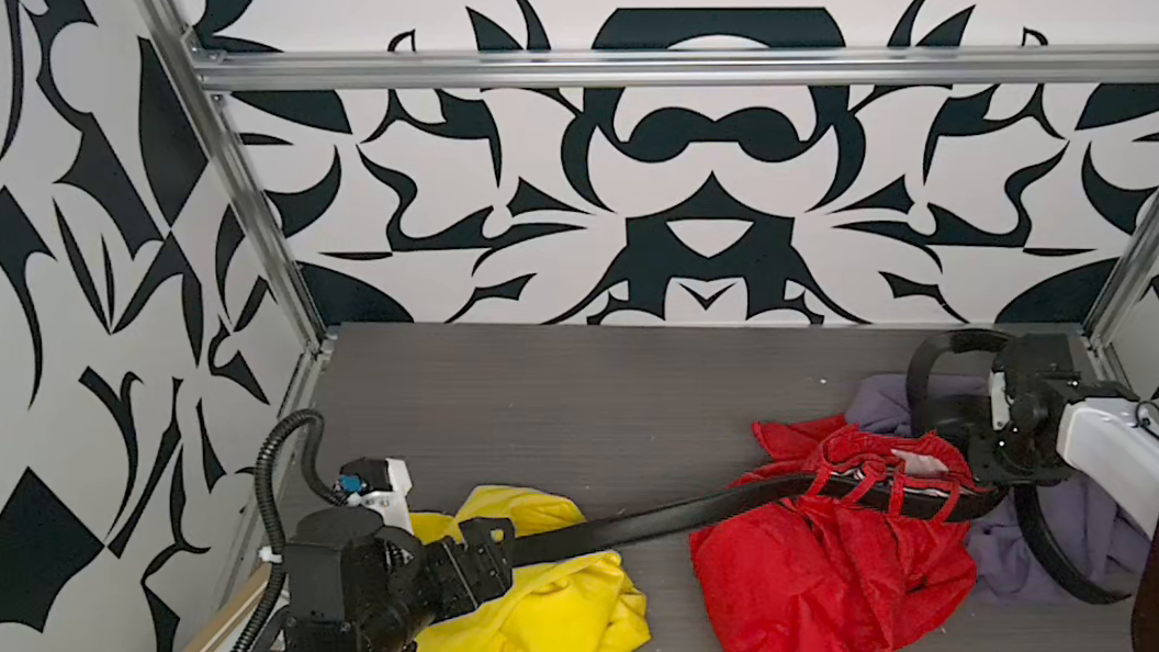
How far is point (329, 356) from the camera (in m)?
1.207
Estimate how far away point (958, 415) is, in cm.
92.3
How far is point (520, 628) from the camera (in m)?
0.833
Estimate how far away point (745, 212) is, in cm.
111.9
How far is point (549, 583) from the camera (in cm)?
84.8
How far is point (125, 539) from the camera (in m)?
0.862
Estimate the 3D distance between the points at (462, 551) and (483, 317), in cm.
65.6
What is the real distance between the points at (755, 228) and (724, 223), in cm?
5.6
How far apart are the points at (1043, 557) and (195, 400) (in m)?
1.005
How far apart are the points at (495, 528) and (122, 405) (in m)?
0.459
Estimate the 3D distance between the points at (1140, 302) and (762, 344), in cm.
53.9
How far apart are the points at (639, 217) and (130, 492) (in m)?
0.675
